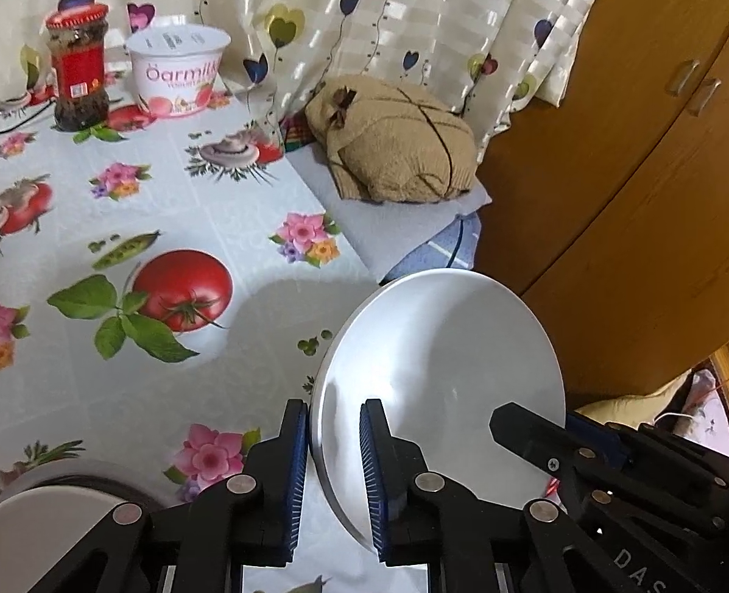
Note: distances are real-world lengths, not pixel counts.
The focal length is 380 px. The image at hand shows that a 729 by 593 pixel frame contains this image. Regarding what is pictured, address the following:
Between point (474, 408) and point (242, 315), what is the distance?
150mm

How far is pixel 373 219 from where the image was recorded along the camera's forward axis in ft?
1.843

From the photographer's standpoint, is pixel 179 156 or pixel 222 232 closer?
pixel 222 232

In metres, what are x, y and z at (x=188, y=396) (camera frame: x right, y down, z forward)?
(-0.097, 0.055, 0.187)

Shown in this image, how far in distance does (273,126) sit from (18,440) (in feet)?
1.851

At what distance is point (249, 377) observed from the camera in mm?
207

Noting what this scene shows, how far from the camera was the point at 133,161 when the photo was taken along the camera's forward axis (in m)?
0.276

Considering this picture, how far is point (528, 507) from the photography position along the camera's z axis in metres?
0.066

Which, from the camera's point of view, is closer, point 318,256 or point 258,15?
point 318,256

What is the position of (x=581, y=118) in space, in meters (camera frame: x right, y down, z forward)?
(0.463, -0.376, 0.629)

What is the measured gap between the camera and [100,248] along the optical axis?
21.7 centimetres

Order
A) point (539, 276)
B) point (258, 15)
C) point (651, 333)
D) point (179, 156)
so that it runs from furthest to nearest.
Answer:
point (539, 276) > point (651, 333) > point (258, 15) > point (179, 156)

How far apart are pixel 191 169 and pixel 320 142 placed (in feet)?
1.090

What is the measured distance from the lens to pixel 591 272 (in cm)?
73.1

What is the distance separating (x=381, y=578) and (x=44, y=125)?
51.5 centimetres

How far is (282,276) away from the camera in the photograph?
0.844 feet

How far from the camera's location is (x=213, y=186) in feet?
0.945
